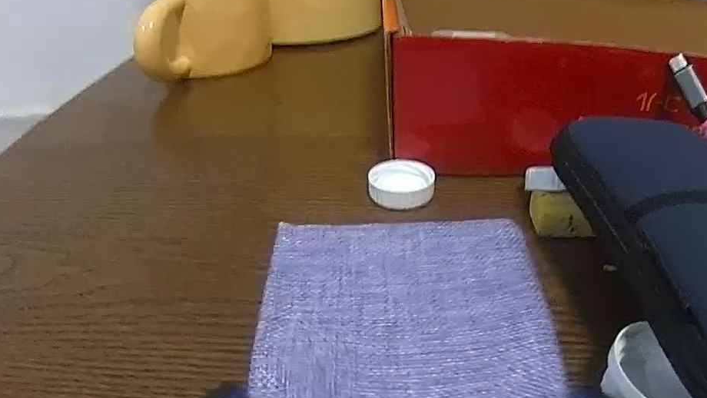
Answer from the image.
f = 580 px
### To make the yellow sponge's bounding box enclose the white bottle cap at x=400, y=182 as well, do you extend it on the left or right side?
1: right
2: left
2

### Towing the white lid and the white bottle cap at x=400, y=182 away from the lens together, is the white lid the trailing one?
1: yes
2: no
1

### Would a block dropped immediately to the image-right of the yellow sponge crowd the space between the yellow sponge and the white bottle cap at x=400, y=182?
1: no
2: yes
1

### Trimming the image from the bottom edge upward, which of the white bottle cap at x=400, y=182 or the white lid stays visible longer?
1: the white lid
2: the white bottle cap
2

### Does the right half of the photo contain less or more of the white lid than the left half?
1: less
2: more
2

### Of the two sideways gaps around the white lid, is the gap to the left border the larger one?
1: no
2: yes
2

